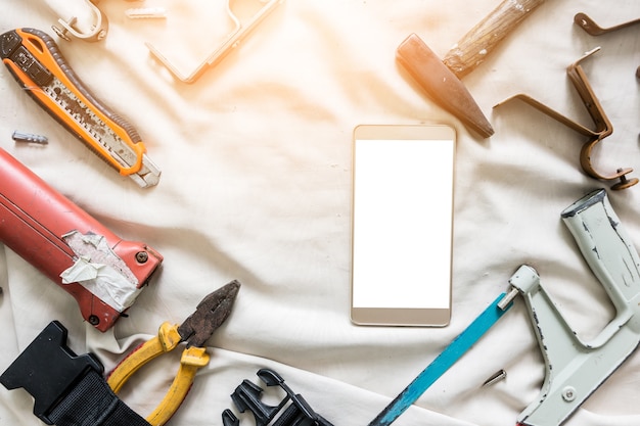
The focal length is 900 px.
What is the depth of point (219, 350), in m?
0.702
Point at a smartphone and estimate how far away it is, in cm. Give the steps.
Location: (402, 225)
Edges: (400, 325), (404, 127)
Size in the image = √((404 - 400)² + (325 - 127)²) = 198 px
Real size ≈ 15.4 cm
Depth = focal length × real size / size in the image = 900 × 15.4 / 198 = 70.0 cm
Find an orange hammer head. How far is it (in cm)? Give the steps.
Location: (442, 84)
Edges: (402, 42), (490, 135)
Size in the image = √((490 - 402)² + (135 - 42)²) = 128 px
Real size ≈ 9.6 cm
Depth = focal length × real size / size in the image = 900 × 9.6 / 128 = 67.5 cm
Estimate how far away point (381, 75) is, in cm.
68.7
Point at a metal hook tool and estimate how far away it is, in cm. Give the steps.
Location: (581, 129)
Edges: (566, 68), (622, 188)
Size in the image = √((622 - 566)² + (188 - 68)²) = 132 px
Real size ≈ 10.0 cm
Depth = focal length × real size / size in the image = 900 × 10.0 / 132 = 68.2 cm
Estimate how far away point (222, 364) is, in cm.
70.1
